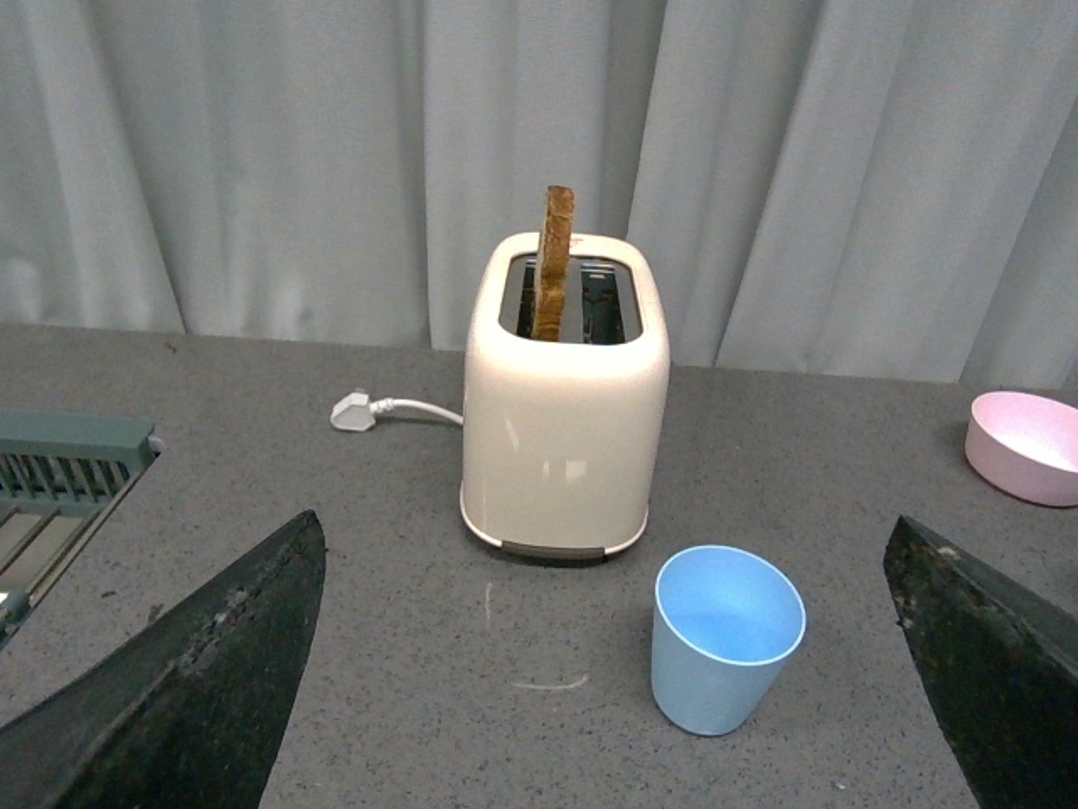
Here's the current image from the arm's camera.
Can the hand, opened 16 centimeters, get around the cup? Yes
